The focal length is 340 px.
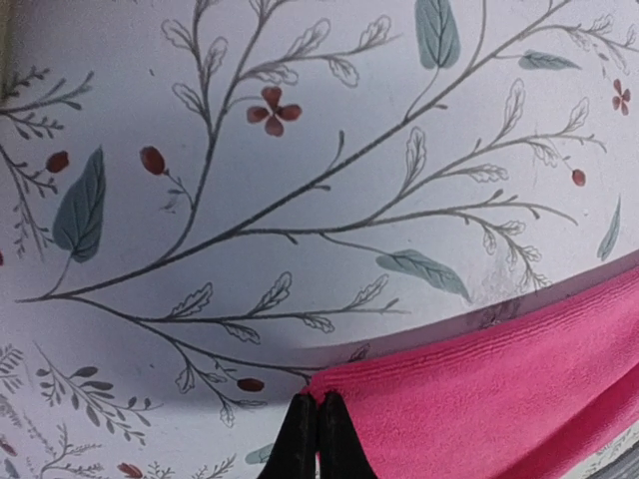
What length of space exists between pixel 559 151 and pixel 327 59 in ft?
0.258

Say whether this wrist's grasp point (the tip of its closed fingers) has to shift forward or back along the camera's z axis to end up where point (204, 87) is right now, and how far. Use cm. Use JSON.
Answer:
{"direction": "back", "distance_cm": 1.8}

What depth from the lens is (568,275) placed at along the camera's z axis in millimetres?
101

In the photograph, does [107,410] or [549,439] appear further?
[549,439]

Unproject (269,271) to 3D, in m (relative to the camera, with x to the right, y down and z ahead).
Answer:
(-0.012, 0.010, 0.089)

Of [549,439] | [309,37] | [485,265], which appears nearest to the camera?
[309,37]

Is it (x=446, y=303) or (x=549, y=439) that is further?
(x=549, y=439)

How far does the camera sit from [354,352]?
99 mm

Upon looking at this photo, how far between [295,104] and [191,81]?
0.027 meters

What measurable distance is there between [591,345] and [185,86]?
17.4cm

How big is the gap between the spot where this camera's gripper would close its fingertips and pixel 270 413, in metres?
0.019

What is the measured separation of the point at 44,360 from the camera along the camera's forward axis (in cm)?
9.0

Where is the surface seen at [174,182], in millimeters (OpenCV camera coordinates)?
(-36, -13, 81)

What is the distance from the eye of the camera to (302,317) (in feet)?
0.307

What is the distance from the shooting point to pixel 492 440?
0.110 metres

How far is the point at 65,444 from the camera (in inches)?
3.98

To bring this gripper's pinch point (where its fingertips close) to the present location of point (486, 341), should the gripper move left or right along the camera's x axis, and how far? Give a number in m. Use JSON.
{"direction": "right", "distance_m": 0.055}

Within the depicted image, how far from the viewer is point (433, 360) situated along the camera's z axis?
0.096 metres

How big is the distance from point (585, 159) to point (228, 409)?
0.488 ft

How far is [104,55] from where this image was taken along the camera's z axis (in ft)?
0.229

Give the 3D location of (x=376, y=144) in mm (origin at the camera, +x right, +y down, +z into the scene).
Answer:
(15, -23, 83)

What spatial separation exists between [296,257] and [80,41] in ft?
0.284

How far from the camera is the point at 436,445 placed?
0.105 metres

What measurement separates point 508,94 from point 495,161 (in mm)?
21

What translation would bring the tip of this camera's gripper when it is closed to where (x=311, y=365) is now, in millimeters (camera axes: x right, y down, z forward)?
(-2, -12, 4)

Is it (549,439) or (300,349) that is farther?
(549,439)

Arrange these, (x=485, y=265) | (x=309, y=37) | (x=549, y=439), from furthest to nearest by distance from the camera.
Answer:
1. (x=549, y=439)
2. (x=485, y=265)
3. (x=309, y=37)
